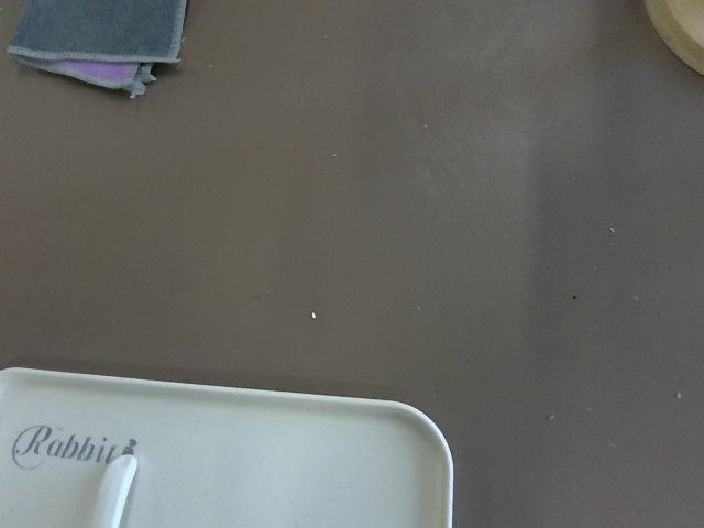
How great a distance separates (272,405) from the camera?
30.0 cm

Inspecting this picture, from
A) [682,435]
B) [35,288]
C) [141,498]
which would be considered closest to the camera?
[682,435]

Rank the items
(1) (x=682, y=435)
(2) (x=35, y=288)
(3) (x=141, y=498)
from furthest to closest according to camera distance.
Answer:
(2) (x=35, y=288)
(3) (x=141, y=498)
(1) (x=682, y=435)

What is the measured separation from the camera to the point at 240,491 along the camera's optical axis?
295mm

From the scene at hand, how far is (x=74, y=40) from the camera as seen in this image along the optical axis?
1.209ft

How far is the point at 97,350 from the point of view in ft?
1.09

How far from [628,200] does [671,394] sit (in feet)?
0.35

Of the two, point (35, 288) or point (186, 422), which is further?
point (35, 288)

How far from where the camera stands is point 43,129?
0.37m

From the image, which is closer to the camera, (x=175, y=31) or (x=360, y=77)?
(x=360, y=77)

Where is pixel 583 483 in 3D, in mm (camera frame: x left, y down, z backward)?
(-120, 116, -266)

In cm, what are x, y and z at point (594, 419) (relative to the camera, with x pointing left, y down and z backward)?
(-12.8, 8.4, -27.0)

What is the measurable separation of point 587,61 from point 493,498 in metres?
0.26

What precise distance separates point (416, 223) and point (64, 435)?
0.26 m

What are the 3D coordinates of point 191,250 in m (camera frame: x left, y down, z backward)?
(0.105, -0.008, -0.332)

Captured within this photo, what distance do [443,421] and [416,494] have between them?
0.04m

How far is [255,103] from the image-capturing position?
0.34 metres

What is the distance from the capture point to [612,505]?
261 millimetres

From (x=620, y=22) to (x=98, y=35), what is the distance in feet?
1.15

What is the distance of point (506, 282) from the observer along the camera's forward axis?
292mm

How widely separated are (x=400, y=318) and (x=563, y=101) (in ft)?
0.53

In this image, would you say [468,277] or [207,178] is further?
[207,178]

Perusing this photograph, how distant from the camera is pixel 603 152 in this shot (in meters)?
0.29
